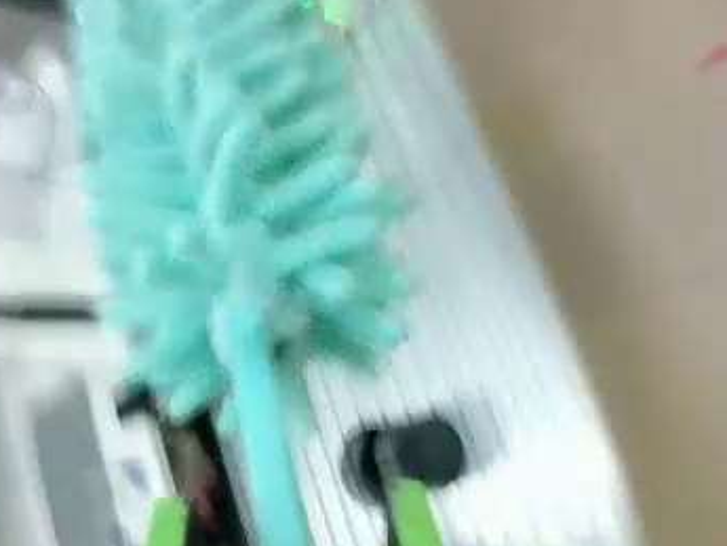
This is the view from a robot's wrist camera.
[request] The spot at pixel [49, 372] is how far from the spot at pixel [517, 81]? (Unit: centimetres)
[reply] 74.6 cm
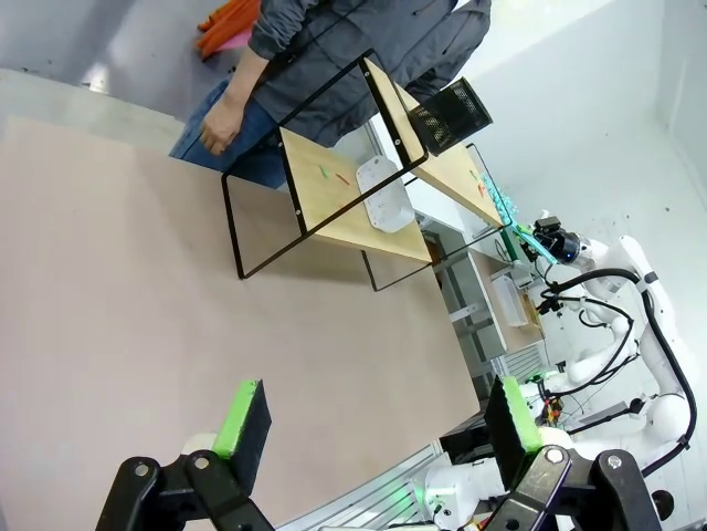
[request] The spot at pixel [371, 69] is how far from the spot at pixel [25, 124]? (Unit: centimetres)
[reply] 50.8 cm
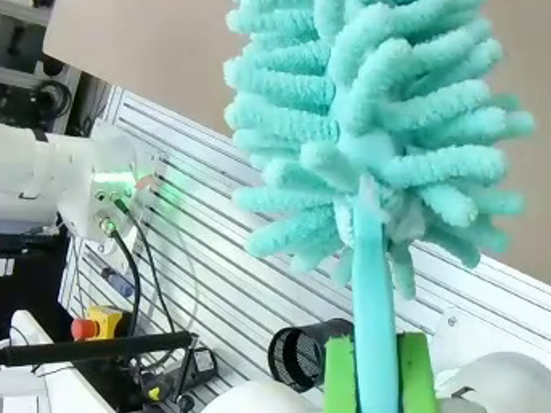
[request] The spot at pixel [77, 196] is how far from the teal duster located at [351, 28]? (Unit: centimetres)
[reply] 94.5 cm
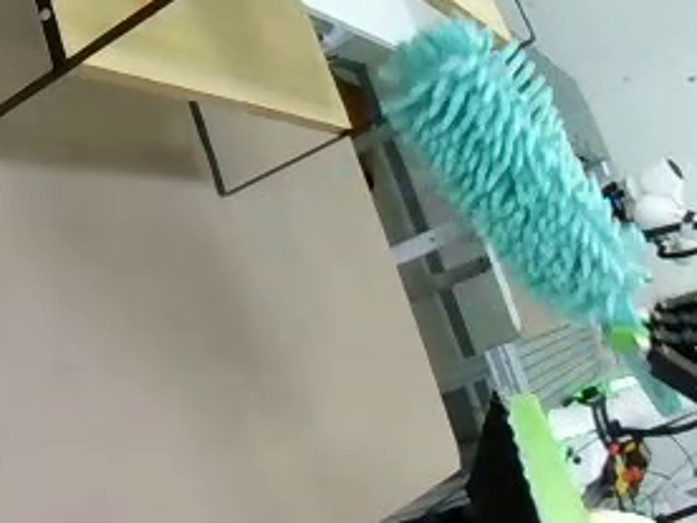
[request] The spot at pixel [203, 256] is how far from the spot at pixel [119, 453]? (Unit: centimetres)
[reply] 25.2 cm
